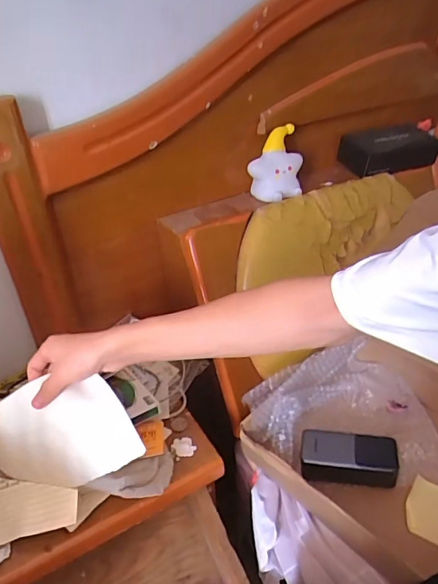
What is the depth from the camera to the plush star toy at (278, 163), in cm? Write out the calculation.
Edges: (276, 127), (276, 202)
Physical size parallel to the image plane ~ 13.9 cm
Apparent size = 202 - 127 = 75 px
Focal length ~ 440 px
Distance from the camera = focal length * physical size / apparent size = 440 * 13.9 / 75 = 81.5 cm
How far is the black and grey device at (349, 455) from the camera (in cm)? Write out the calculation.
Edges: (300, 455), (399, 464)
Physical size parallel to the image plane ~ 14.3 cm
Apparent size = sqrt((399 - 300)**2 + (464 - 455)**2) = 99 px
Distance from the camera = focal length * physical size / apparent size = 440 * 14.3 / 99 = 63.6 cm
